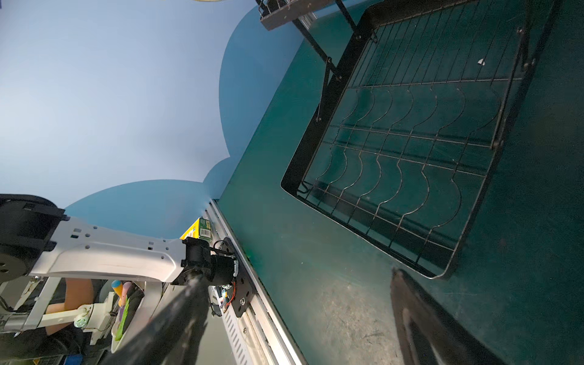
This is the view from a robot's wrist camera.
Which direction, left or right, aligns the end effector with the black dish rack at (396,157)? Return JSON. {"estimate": "right"}
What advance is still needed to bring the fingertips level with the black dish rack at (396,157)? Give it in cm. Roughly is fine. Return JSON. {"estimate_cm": 24}
